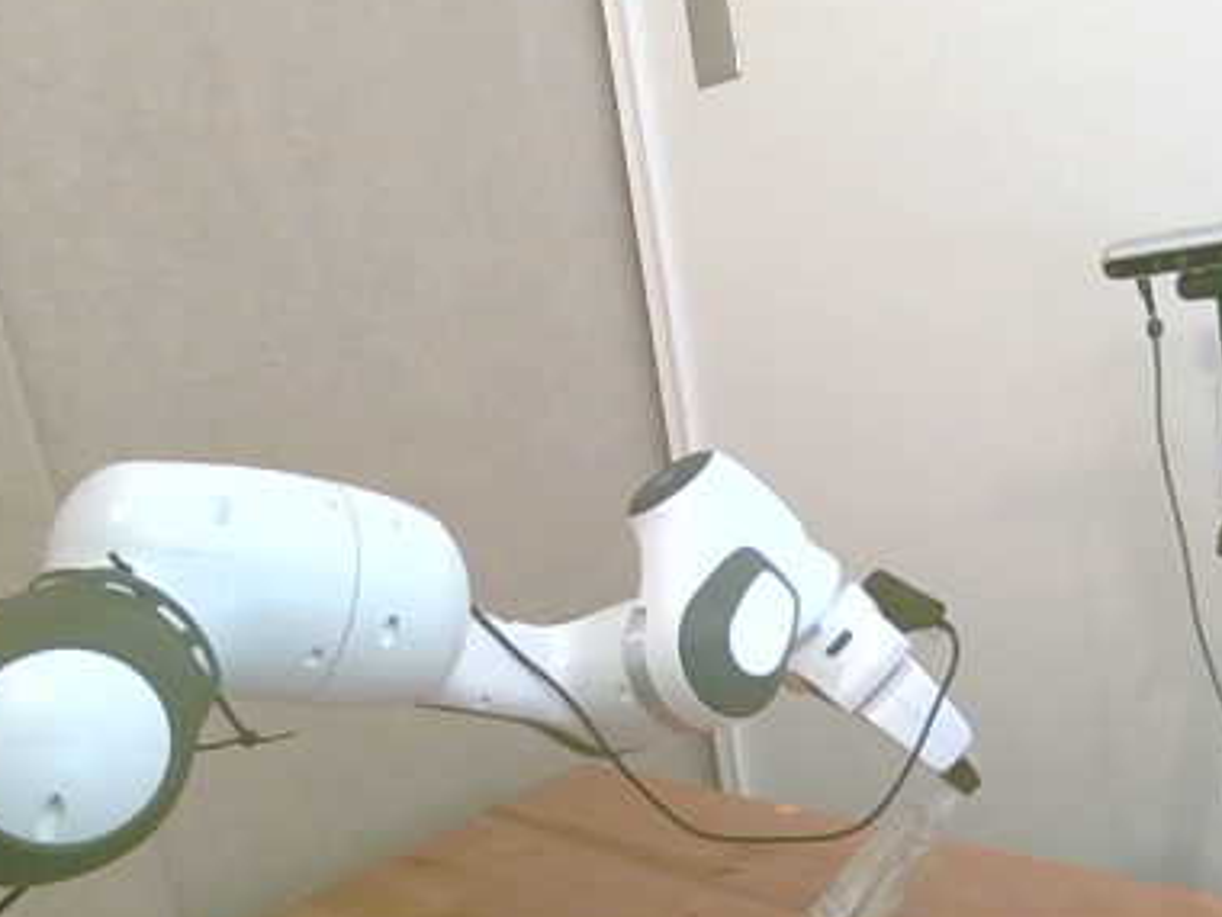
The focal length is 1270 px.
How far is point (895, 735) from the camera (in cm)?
82.2
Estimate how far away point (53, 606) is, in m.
0.455
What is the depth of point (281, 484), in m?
0.563
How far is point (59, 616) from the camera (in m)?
0.450
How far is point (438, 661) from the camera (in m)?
0.620
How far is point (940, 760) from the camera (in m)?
0.835
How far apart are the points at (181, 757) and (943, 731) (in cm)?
48.9
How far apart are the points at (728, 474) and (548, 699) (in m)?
0.181
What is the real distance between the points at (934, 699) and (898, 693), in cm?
2.4
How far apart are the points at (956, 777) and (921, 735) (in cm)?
14.0
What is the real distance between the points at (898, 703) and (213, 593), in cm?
43.2
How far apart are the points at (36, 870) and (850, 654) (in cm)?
49.3
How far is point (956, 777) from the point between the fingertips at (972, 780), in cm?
2.5
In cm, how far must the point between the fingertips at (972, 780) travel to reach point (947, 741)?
15.2
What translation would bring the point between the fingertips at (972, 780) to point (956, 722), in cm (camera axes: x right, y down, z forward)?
-3.2, -5.5, -14.1
